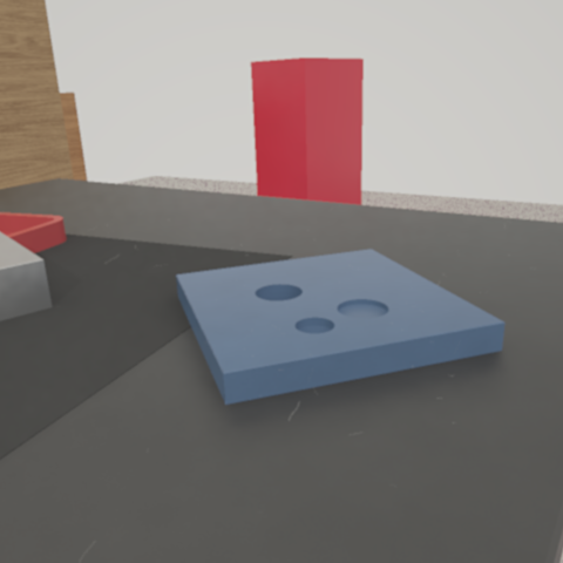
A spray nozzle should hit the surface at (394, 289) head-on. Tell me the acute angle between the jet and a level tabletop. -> 90 degrees
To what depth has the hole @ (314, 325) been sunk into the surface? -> 0.2 inches
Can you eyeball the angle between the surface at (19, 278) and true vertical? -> 0 degrees
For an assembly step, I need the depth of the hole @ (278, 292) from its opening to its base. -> 0.4 inches
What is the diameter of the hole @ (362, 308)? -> 1.1 inches
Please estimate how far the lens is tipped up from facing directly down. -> 71 degrees
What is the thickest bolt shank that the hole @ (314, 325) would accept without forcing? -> 0.8 inches
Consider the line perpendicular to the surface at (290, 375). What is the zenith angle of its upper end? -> 90 degrees
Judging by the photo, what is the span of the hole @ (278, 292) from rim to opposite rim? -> 1.1 inches
